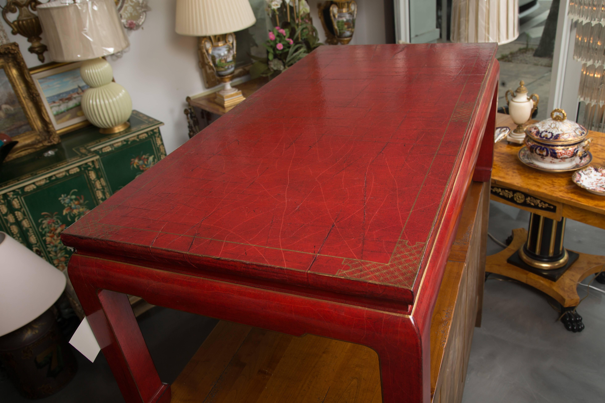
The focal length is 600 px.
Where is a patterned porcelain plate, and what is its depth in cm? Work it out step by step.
Pixel: (530, 164)
Edge pixels: (519, 159), (589, 163)
Apparent size = sqrt((589 - 519)^2 + (163 - 159)^2) = 70 px
Real size: about 24.3 cm
Distance from the camera = focal length * real size / apparent size = 600 * 24.3 / 70 = 208.3 cm
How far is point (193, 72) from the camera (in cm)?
275.6
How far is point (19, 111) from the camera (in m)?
2.164
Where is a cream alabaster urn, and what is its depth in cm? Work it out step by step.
Pixel: (520, 111)
Edge pixels: (516, 143), (522, 80)
Apparent size = sqrt((522 - 516)^2 + (143 - 80)^2) = 63 px
Real size: about 23.4 cm
Distance from the camera = focal length * real size / apparent size = 600 * 23.4 / 63 = 222.9 cm
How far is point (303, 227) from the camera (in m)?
0.935
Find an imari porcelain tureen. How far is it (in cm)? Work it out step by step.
Pixel: (556, 144)
Edge pixels: (525, 144), (589, 144)
Apparent size = 589 - 525 = 64 px
Real size: about 21.1 cm
Distance from the camera = focal length * real size / apparent size = 600 * 21.1 / 64 = 197.8 cm
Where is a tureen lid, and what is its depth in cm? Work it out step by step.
Pixel: (556, 130)
Edge pixels: (525, 129), (587, 130)
Apparent size = sqrt((587 - 525)^2 + (130 - 129)^2) = 62 px
Real size: about 20.3 cm
Distance from the camera = focal length * real size / apparent size = 600 * 20.3 / 62 = 196.5 cm
